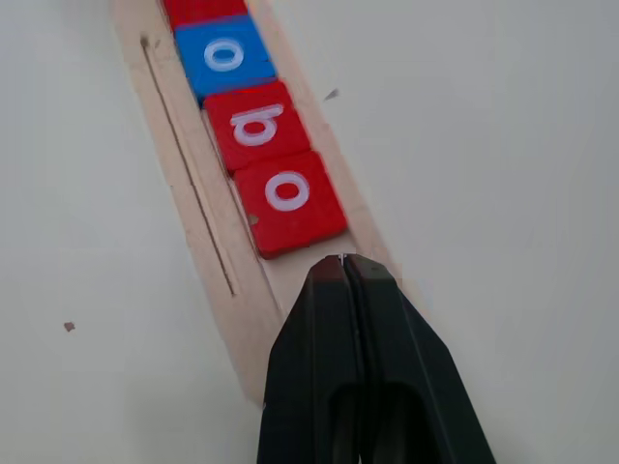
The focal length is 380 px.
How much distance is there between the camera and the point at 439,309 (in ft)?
0.440

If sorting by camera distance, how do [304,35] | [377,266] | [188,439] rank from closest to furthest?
[377,266] < [188,439] < [304,35]

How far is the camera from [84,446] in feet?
0.374

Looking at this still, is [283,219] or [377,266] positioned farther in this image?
[283,219]

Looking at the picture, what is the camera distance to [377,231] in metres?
0.136

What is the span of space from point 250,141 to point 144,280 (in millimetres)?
58

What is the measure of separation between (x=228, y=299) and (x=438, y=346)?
66 mm

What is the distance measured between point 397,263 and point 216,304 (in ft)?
0.209

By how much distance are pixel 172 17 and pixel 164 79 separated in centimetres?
2.4

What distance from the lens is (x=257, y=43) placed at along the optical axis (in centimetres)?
14.3

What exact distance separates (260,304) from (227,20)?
0.350 feet

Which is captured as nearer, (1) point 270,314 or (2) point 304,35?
(1) point 270,314

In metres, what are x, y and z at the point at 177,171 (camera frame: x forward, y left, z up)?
(0.126, 0.042, 0.020)

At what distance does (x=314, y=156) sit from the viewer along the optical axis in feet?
0.412

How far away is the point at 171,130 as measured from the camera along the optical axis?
5.07 inches

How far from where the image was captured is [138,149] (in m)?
0.137

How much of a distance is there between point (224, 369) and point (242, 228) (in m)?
0.044

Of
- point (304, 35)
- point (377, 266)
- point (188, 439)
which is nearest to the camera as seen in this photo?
point (377, 266)

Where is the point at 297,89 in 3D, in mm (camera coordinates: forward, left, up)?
(149, 3, 55)

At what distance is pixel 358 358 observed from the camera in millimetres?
64

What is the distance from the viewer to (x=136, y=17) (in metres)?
0.147

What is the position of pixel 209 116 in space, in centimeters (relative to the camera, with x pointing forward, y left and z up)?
(12.6, 3.2, 3.8)

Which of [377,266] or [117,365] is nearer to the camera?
[377,266]
